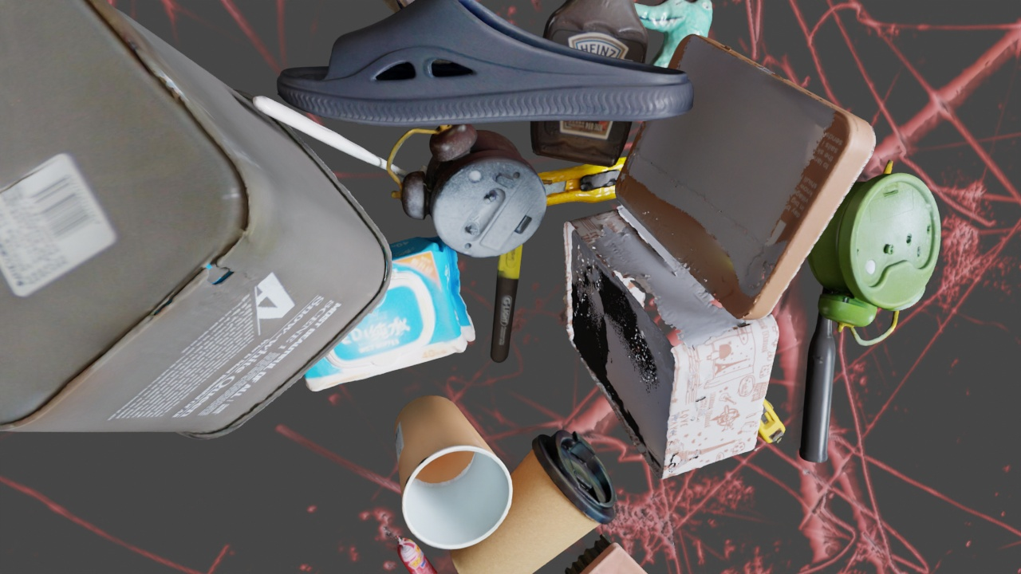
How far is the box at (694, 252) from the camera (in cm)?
50.9
